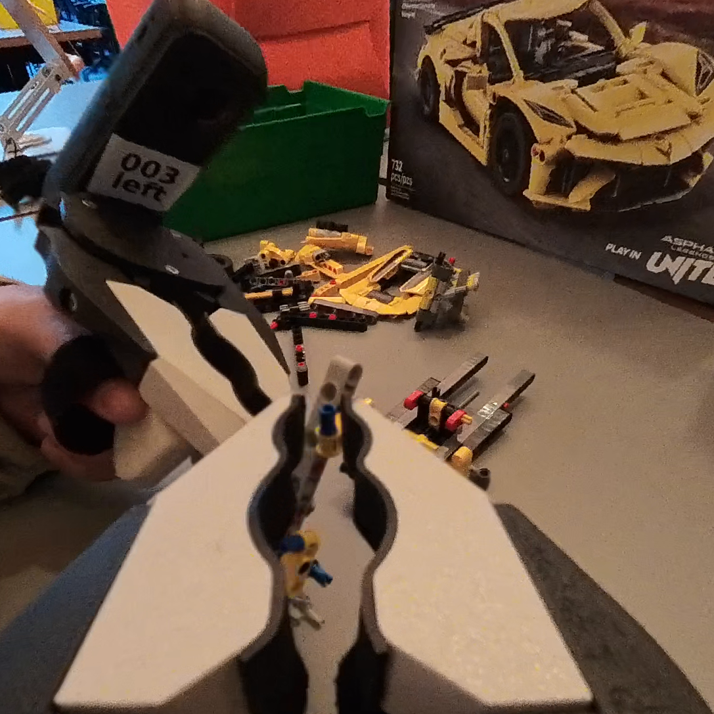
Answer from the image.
Estimate how far from the lens the point at column 175, row 639 is. 6.4 centimeters
Estimate how far from the lens the point at column 413, row 200 is. 64.9 centimeters
Estimate how far from the lens the point at column 537, row 546 is. 8.3 centimeters
Estimate how far from the lens the point at column 339, row 571 is. 23.4 centimeters
